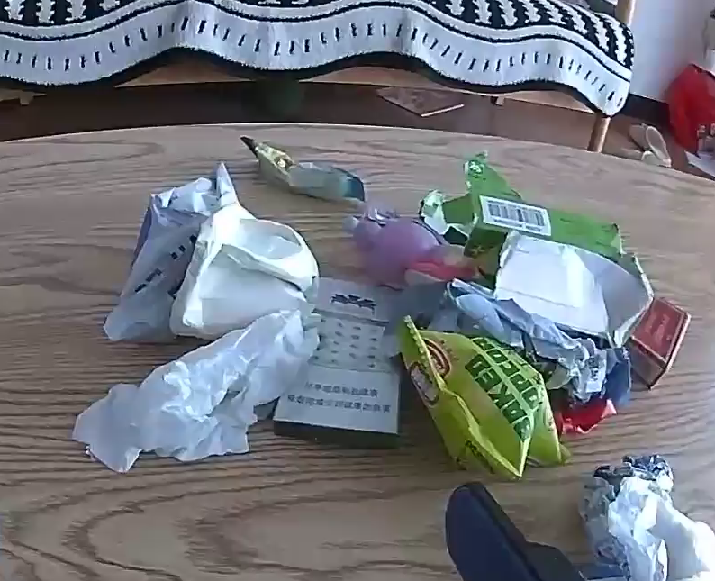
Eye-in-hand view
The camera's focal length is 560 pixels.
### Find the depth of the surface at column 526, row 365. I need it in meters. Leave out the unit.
0.231

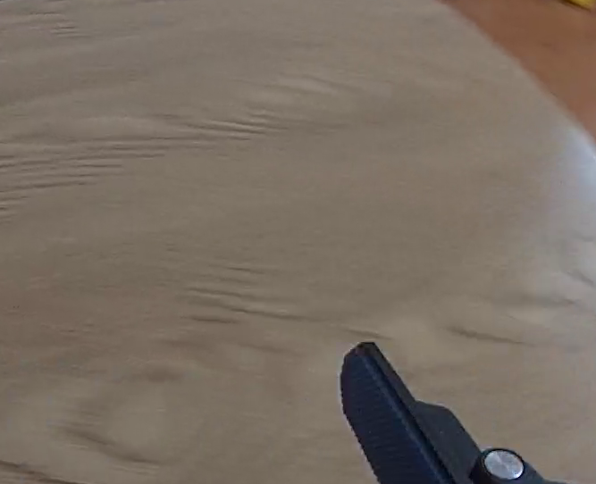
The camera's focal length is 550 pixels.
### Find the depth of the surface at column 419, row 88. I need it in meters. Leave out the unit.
0.352

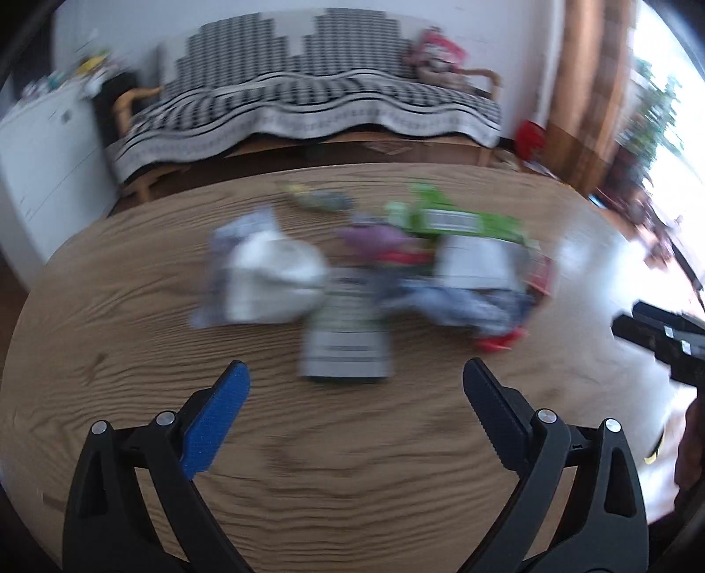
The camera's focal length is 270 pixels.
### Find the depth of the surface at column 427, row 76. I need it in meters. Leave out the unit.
1.053

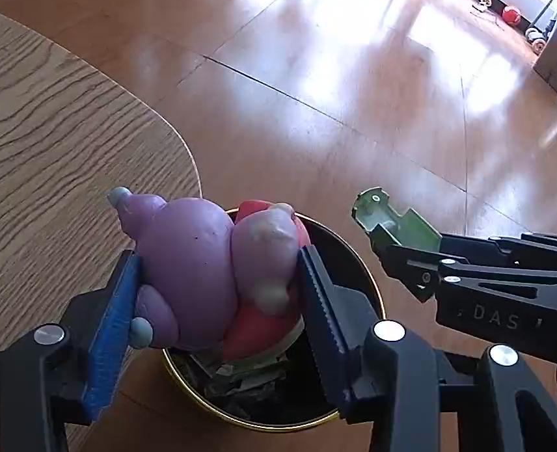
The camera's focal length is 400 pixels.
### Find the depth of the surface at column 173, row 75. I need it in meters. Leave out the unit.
0.912

